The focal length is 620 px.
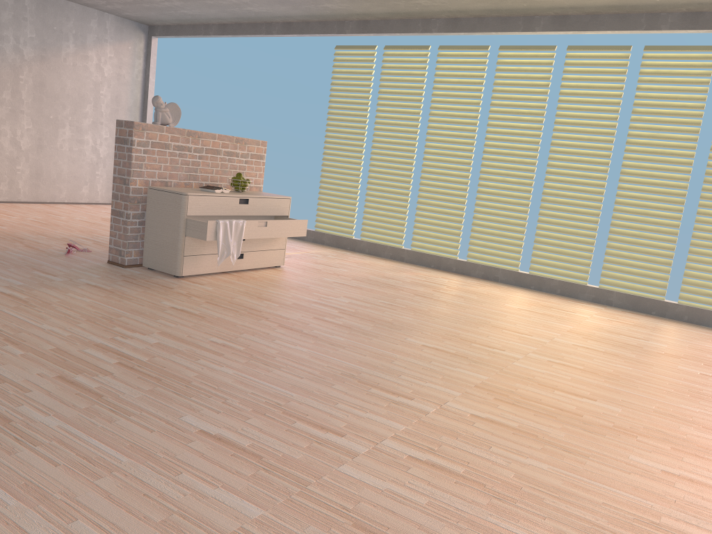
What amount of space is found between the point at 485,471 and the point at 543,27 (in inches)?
185

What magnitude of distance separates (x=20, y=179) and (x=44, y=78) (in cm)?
125

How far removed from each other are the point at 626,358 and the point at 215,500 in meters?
2.87

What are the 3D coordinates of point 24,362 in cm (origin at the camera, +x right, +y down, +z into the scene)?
(-134, 39, 249)

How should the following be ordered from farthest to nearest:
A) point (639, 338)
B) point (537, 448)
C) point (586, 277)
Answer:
1. point (586, 277)
2. point (639, 338)
3. point (537, 448)

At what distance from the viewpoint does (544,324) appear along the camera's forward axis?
172 inches

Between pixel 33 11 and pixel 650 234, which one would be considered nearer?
pixel 650 234

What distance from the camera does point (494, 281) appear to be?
597 cm

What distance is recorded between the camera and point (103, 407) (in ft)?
7.12

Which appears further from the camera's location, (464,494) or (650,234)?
(650,234)

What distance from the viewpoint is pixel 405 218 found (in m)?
6.51

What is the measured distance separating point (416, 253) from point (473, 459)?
14.4 feet

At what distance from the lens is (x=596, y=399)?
9.53 ft

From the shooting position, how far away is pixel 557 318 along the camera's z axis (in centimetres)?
464

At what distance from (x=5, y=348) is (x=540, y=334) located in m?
3.06

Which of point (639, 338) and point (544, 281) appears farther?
point (544, 281)

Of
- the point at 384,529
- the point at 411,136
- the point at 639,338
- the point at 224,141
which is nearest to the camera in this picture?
the point at 384,529

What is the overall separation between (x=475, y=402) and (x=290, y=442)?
3.11ft

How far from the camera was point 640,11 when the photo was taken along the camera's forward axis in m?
5.08

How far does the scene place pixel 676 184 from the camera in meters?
5.12

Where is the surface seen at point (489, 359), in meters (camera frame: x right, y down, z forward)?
(0.72, 0.50, 3.34)

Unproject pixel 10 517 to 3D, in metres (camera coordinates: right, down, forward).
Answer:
(-0.84, 0.61, 1.50)

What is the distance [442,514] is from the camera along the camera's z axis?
176cm
